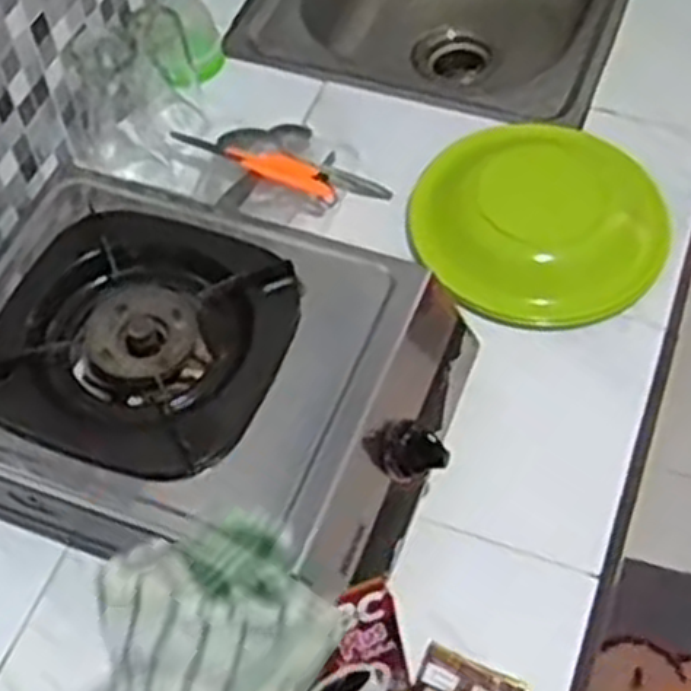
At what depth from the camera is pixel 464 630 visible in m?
0.75

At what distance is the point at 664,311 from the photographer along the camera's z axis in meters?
0.93

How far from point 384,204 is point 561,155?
0.17 metres

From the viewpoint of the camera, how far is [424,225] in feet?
2.96

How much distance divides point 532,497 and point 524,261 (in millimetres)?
215

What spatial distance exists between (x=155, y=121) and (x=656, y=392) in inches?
21.32

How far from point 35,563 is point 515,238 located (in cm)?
48.5

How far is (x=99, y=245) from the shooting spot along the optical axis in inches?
31.42

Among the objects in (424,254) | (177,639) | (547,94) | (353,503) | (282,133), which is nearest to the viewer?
(177,639)

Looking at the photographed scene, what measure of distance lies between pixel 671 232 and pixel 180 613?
2.350 feet

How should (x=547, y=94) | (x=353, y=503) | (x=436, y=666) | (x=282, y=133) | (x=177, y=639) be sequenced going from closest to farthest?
(x=177, y=639), (x=436, y=666), (x=353, y=503), (x=282, y=133), (x=547, y=94)

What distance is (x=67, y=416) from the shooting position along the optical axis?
2.450 feet

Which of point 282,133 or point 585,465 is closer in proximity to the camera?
point 585,465

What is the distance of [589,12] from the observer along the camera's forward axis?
1.32m

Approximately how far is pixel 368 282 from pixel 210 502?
20.9 centimetres

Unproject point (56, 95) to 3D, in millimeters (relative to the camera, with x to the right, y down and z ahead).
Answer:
(-267, -230, 969)

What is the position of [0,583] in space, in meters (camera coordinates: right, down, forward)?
(-0.266, 0.184, 0.794)

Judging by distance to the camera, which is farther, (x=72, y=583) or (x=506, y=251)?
(x=506, y=251)

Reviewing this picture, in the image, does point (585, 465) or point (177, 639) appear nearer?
point (177, 639)

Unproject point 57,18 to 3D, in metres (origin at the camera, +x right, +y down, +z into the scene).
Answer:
(-0.254, -0.288, 0.927)

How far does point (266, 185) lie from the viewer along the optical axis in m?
0.97

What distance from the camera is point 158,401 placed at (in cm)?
78.1

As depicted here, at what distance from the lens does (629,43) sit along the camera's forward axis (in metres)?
1.08
